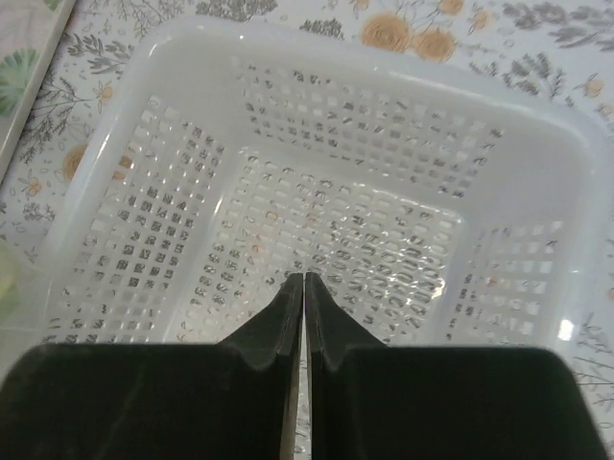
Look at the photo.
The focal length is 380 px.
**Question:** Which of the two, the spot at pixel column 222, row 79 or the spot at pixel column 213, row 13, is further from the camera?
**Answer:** Looks like the spot at pixel column 213, row 13.

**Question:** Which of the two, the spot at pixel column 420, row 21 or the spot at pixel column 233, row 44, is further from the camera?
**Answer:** Looks like the spot at pixel column 420, row 21.

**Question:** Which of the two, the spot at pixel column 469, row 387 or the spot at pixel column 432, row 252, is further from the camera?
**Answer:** Looks like the spot at pixel column 432, row 252.

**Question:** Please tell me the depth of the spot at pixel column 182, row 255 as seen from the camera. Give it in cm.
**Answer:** Close to 30.0 cm.

